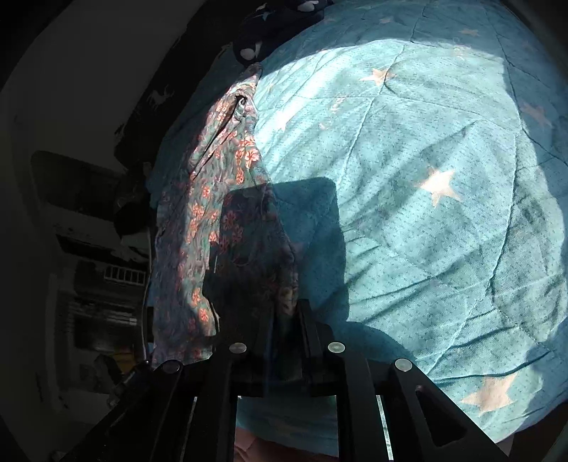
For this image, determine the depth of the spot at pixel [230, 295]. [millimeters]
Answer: 175 millimeters.
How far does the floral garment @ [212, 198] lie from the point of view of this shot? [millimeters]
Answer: 244 millimeters.
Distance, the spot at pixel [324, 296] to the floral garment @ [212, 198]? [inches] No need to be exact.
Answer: 7 inches.
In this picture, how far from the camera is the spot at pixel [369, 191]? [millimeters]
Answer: 110 millimeters.
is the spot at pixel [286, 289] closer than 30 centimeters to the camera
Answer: Yes.
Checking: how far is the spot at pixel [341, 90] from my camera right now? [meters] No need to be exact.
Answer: 0.14 meters.
